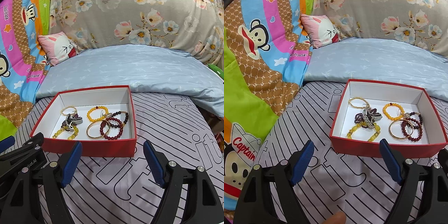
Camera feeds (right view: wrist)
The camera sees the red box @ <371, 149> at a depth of sixteen centimetres.
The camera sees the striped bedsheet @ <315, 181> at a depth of seventeen centimetres.
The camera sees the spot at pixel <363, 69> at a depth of thirty-eight centimetres.
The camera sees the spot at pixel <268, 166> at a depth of nineteen centimetres.
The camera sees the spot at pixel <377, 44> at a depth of sixty-nine centimetres.
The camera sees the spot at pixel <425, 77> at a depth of thirty-two centimetres.
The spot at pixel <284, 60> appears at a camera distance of forty centimetres.
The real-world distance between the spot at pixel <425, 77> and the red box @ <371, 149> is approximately forty-two centimetres.
